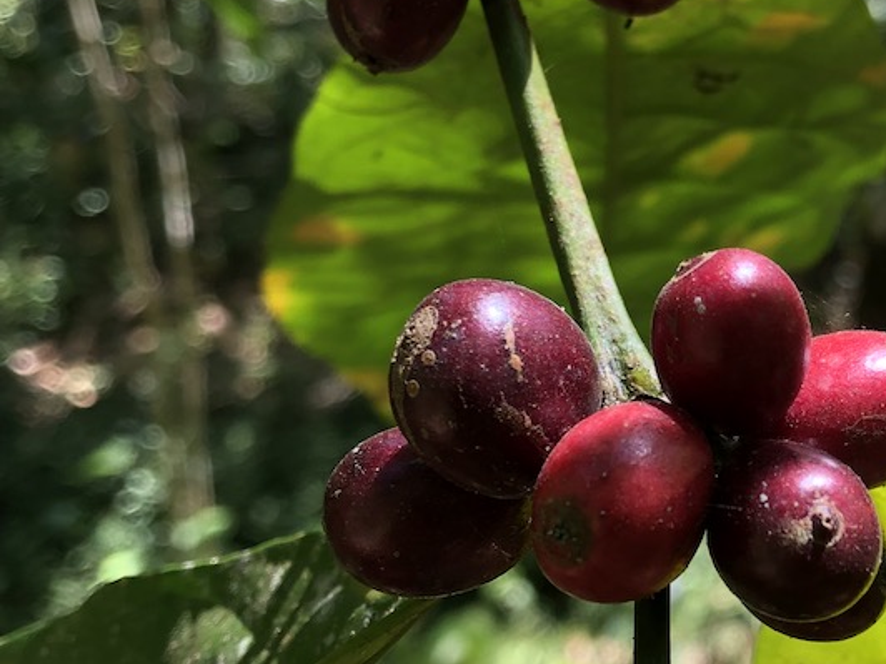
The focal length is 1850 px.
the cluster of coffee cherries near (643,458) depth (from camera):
0.119 m
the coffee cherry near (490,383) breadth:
0.014 m
